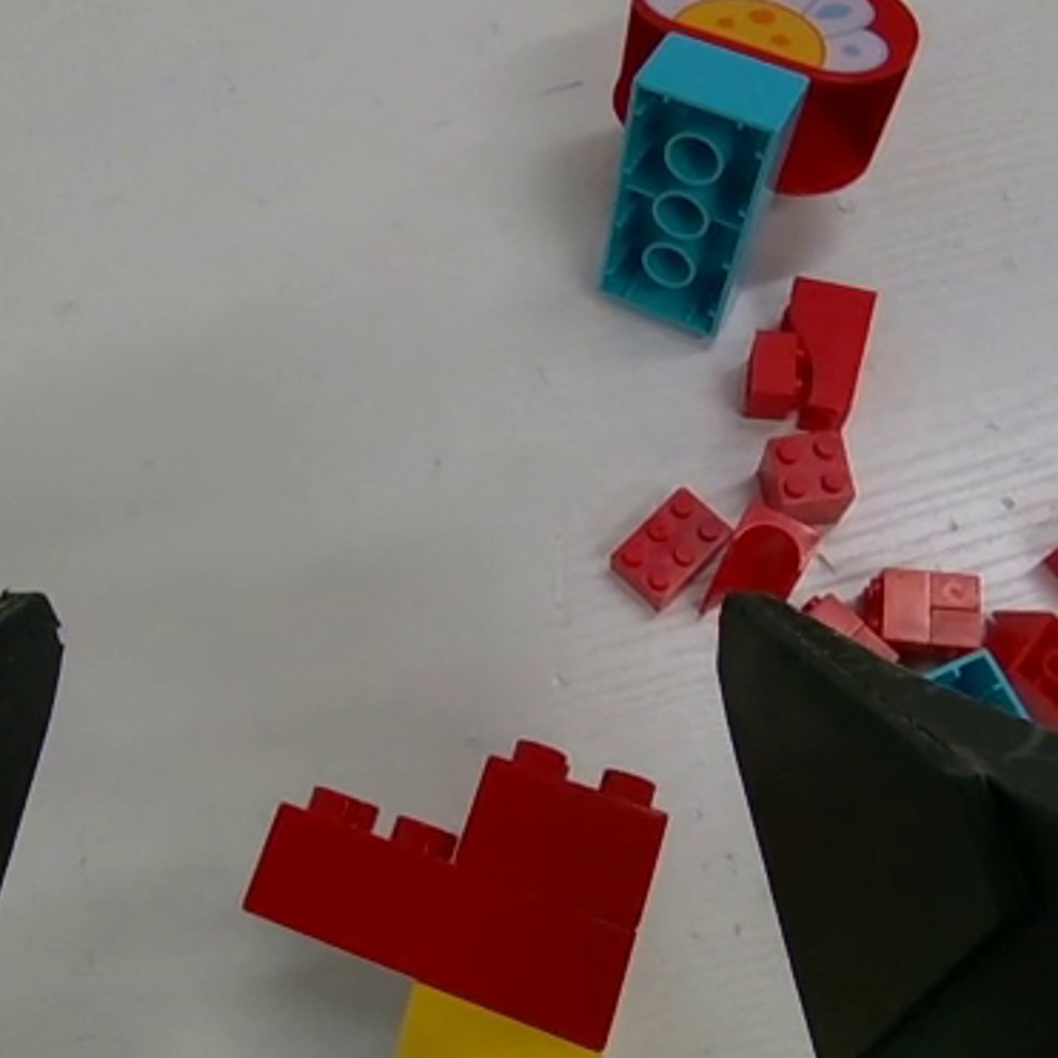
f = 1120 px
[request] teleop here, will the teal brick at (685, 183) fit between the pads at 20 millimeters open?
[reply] no
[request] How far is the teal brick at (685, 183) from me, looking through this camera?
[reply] 244 millimeters
